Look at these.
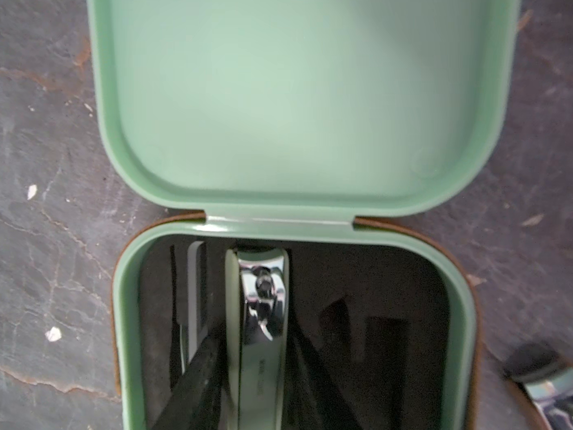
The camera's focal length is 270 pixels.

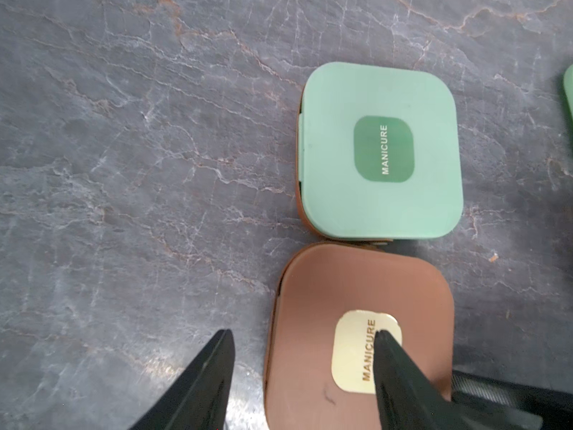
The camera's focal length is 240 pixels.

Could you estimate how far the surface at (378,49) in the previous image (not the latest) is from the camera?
Measured from the camera, the surface at (378,49) in the previous image (not the latest) is 75 mm away.

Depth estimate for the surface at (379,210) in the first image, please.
From where the picture was taken, the surface at (379,210) in the first image is about 82 mm away.

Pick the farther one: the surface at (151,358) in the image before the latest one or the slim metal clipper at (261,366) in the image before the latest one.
Checking the surface at (151,358) in the image before the latest one against the slim metal clipper at (261,366) in the image before the latest one, the farther from the camera turns out to be the surface at (151,358) in the image before the latest one.

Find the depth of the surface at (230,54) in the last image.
From the lens, the surface at (230,54) in the last image is about 175 mm away.

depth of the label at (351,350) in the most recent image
From the lens, the label at (351,350) in the most recent image is about 132 mm away.

